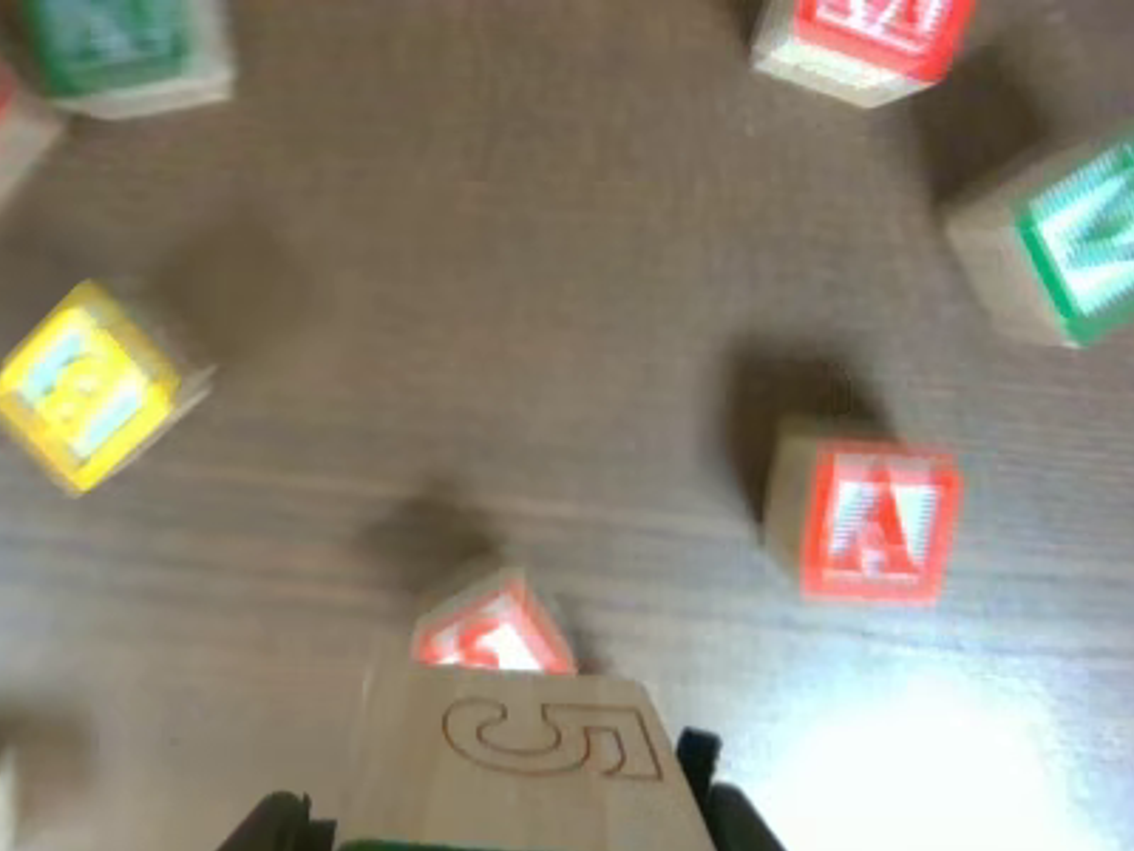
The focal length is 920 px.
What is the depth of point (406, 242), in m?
0.22
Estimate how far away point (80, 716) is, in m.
0.26
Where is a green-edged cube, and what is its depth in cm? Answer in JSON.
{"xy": [1081, 245], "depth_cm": 18.1}
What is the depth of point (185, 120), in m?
0.21
